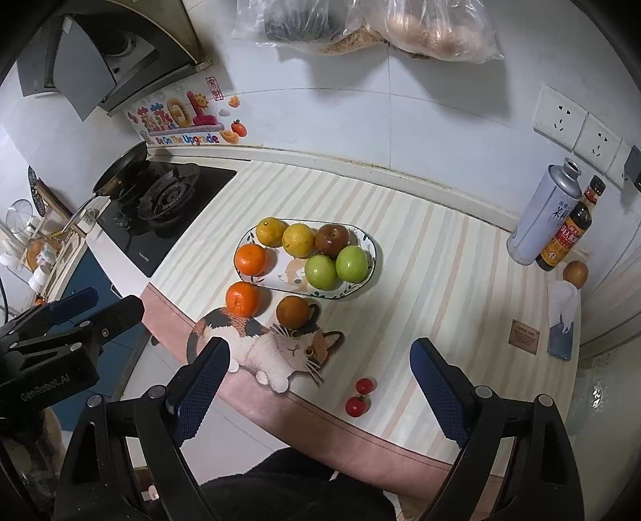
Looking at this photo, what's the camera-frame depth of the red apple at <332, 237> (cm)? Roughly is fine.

about 43 cm

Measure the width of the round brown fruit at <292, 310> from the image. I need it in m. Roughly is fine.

about 0.05 m

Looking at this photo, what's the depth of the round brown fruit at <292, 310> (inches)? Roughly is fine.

about 15 in

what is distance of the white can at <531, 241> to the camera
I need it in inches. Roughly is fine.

about 13 in

